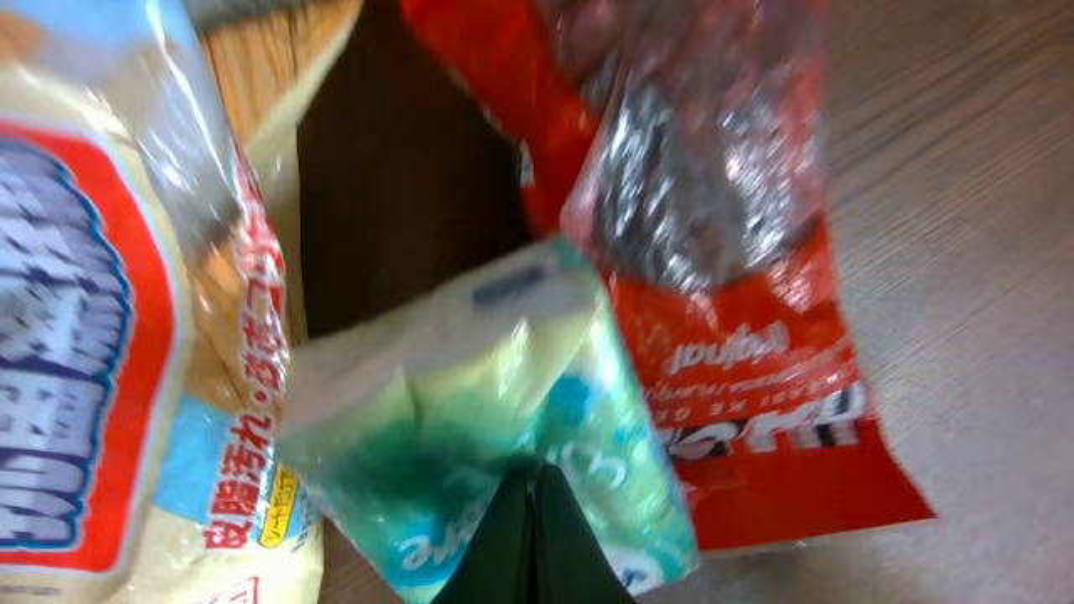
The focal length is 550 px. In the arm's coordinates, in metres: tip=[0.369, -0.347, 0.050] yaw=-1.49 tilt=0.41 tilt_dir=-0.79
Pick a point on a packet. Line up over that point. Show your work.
Packet: pixel (482, 380)
Where the gripper would land: (469, 387)
Gap right in the image ≈ -0.010 m, after correcting for the viewing angle (in raw pixels, the point is right of the landing spot)
Gap up in the image ≈ 0.025 m
Image right, in the arm's axes = (cos(yaw), sin(yaw)) = (cos(-1.49), sin(-1.49)) = (0.081, -0.997)
Image up, in the arm's axes = (-sin(yaw), cos(yaw)) = (0.997, 0.081)
Move = gap right × image right + gap up × image up = -0.010 × (0.081, -0.997) + 0.025 × (0.997, 0.081) = (0.024, 0.012) m
Target = tip + move = (0.369, -0.347) + (0.024, 0.012) = (0.393, -0.335) m
Length of the move = √(0.024² + 0.012²) = 0.027 m
Lined up to begin with (within 0.02 m)? 0.027 ≥ 0.02, so no
